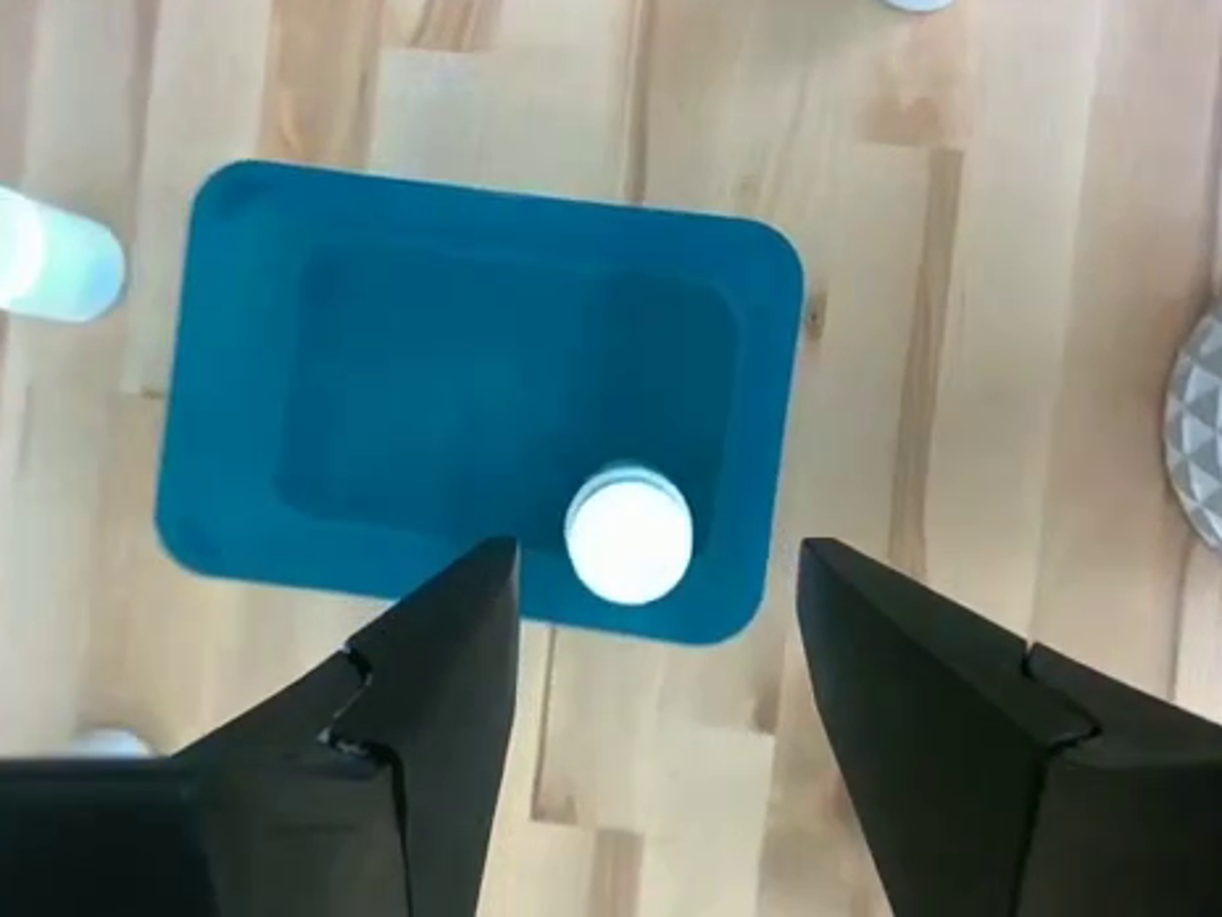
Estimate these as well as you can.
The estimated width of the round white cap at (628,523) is 4 cm.
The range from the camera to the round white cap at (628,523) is 25 cm.
